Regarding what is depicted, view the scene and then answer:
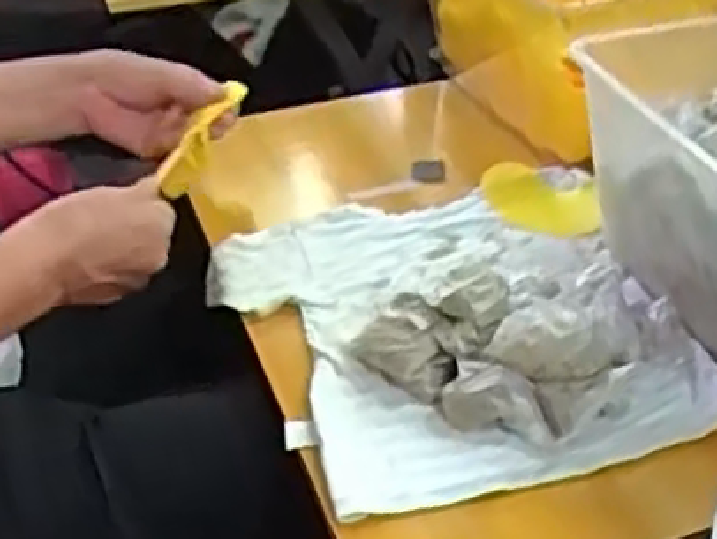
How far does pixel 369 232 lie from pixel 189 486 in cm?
22.5

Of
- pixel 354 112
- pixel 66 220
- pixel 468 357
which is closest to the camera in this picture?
pixel 468 357

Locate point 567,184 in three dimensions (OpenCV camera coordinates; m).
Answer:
(0.163, -0.066, 0.860)

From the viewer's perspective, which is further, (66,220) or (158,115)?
(158,115)

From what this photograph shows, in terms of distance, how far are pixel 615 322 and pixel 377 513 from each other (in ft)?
0.603

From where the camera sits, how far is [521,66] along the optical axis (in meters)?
1.017

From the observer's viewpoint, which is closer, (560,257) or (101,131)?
(560,257)

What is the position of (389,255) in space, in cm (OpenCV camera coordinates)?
(2.3, -1.0, 80.7)

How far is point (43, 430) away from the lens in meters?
0.732

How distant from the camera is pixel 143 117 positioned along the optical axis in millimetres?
923

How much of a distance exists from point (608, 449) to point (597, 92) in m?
0.238

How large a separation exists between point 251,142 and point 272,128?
0.96 inches

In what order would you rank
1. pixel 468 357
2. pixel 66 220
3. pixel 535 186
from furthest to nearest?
pixel 535 186
pixel 66 220
pixel 468 357

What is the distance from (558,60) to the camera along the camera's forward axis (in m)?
0.939

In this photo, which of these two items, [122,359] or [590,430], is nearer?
[590,430]

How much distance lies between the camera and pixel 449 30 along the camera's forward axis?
104.0 cm

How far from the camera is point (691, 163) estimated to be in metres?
0.621

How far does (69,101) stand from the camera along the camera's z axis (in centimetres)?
90.4

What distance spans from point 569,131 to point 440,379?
0.474 m

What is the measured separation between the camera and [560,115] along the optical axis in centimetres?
104.6

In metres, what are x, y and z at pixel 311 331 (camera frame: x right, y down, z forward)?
(-0.030, 0.041, 0.739)

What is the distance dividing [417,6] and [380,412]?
0.847 metres

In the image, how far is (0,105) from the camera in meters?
0.888
